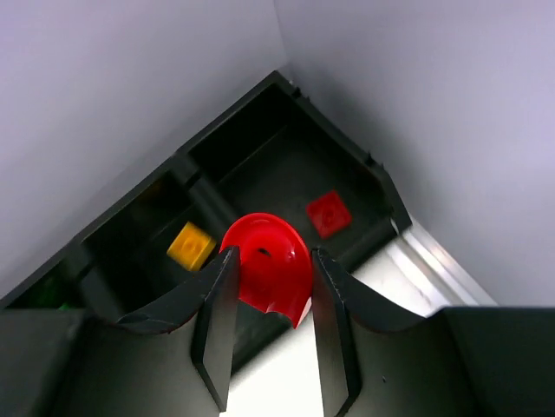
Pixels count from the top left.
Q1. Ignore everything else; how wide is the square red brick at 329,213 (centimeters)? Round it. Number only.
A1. 4

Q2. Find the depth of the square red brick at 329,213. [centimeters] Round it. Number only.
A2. 32

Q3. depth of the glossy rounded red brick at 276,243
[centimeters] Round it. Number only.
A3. 14

